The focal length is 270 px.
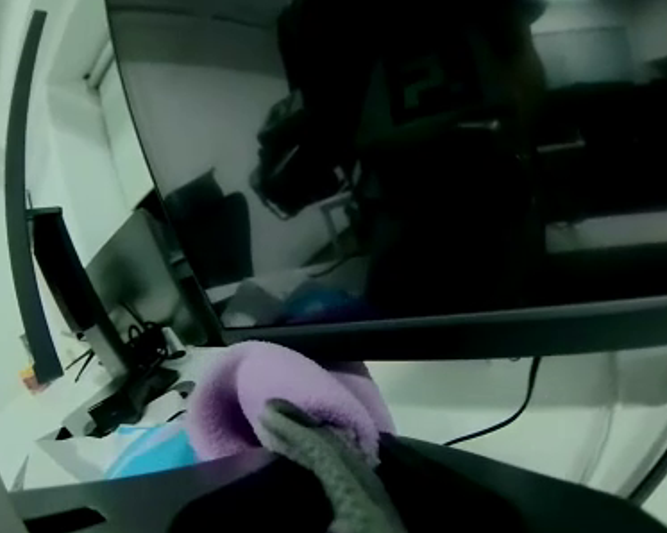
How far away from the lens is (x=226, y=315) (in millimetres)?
136

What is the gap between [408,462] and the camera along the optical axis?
0.07 meters

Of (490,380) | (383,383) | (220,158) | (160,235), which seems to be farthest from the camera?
(160,235)

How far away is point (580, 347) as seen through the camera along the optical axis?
66 mm

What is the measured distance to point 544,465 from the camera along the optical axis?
11.3 cm

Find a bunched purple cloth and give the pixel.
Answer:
[274, 369]

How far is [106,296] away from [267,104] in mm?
713

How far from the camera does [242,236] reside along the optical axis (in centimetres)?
11.3

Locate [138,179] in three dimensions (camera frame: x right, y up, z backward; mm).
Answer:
(-700, 326, -868)

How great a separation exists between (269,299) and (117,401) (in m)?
0.28

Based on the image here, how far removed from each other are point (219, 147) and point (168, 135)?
35mm

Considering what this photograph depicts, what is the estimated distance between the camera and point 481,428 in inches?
6.38

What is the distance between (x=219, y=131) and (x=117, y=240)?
1.610 ft

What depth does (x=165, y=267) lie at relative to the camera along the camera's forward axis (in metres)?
0.41

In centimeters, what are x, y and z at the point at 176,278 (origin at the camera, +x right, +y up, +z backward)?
(-25.6, -1.4, -41.4)

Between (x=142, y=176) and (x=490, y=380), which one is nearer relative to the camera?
(x=490, y=380)

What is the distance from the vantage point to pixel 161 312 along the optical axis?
46.3cm

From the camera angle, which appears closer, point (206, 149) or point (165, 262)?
point (206, 149)
